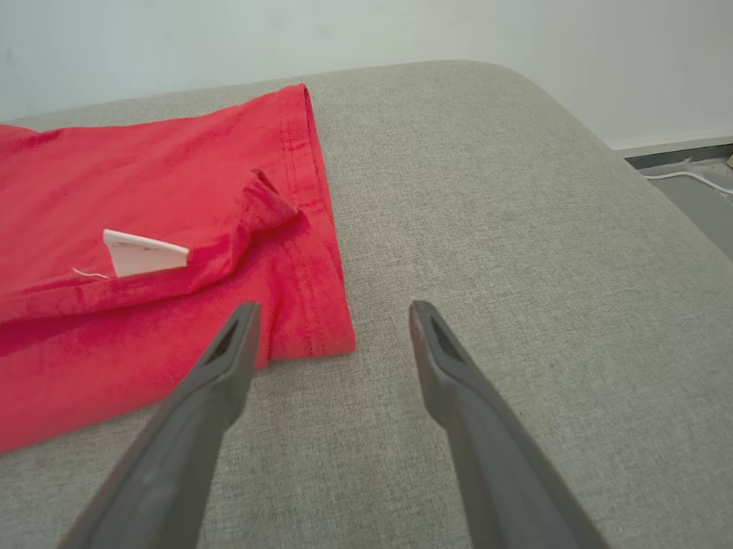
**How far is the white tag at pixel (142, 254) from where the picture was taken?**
5.3 inches

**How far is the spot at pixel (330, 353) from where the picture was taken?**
5.9 inches

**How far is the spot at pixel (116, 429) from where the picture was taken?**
5.3 inches

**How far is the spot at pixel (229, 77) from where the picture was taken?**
18.1 inches

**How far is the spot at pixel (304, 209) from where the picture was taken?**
7.8 inches

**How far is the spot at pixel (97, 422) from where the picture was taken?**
5.3 inches

